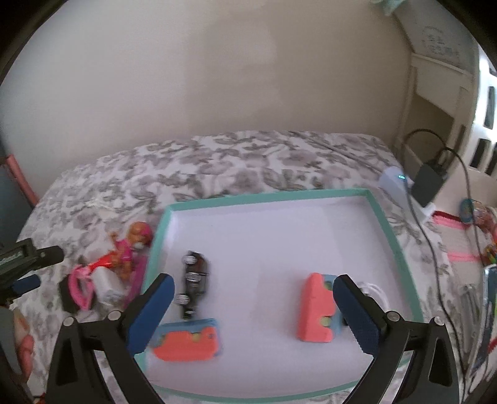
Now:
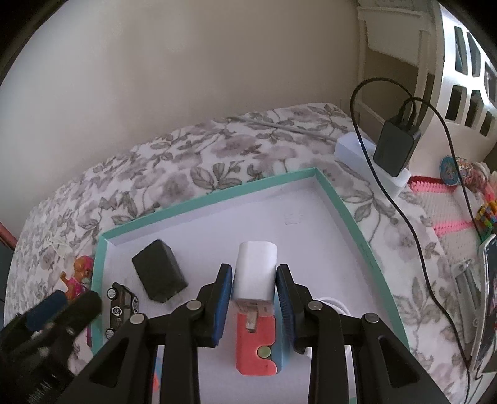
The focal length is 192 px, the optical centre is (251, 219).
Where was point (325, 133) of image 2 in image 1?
[372, 163]
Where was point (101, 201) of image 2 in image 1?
[159, 177]
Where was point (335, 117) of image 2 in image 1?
[380, 150]
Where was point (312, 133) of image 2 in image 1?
[361, 161]
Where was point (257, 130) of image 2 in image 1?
[317, 148]
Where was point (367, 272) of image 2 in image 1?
[398, 273]
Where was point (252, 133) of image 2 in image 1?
[312, 150]
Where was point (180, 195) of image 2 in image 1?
[249, 188]
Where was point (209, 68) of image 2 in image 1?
[280, 82]
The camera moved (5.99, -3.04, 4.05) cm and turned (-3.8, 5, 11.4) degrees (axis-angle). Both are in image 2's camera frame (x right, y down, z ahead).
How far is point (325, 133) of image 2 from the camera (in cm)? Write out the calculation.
In image 1: (372, 163)
Lens distortion: too large to triangulate
Estimated depth: about 29.1 cm
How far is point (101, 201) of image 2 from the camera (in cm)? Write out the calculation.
In image 1: (159, 177)
Lens distortion: too large to triangulate
Estimated depth: about 28.4 cm
